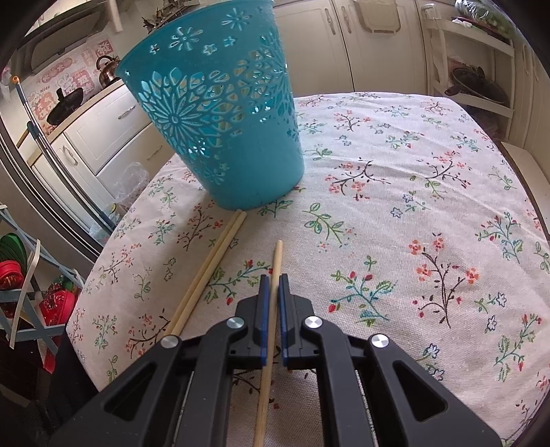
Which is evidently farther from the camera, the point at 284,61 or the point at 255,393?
the point at 284,61

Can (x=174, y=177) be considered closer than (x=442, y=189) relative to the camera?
No

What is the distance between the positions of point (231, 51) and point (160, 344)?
145 mm

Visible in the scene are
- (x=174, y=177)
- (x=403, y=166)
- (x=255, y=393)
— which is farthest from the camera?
(x=174, y=177)

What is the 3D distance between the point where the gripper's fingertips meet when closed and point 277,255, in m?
0.023

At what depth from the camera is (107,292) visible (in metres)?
0.172

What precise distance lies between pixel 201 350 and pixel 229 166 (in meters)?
0.122

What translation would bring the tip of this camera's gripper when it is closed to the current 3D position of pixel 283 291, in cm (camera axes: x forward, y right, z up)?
(-2.2, 0.3, 0.5)

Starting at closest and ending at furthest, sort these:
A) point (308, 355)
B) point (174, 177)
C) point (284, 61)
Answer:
point (308, 355)
point (284, 61)
point (174, 177)

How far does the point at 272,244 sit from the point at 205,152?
82mm

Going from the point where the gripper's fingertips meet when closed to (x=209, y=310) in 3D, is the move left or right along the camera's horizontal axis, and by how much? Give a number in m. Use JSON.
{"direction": "left", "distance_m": 0.046}

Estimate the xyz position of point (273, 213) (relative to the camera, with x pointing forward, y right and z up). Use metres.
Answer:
(0.173, -0.001, 0.014)

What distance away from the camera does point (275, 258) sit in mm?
141

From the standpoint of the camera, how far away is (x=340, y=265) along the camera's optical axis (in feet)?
0.417

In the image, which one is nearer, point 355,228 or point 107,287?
point 355,228

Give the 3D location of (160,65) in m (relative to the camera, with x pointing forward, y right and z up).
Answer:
(0.078, -0.064, 0.092)

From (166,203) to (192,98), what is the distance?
0.561 feet

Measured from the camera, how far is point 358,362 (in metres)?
0.065

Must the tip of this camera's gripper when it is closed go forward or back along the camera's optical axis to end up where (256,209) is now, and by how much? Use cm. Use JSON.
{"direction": "forward", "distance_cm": 5.4}

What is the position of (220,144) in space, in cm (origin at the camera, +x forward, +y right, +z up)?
(13.0, -3.7, 5.7)

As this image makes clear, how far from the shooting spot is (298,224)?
0.516ft

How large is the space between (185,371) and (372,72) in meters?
1.098

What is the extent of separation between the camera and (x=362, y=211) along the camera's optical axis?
0.482ft

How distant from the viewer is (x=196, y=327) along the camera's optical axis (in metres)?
0.127

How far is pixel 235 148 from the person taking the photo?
0.135m

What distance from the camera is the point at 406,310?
9.4cm

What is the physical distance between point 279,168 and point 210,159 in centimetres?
5.5
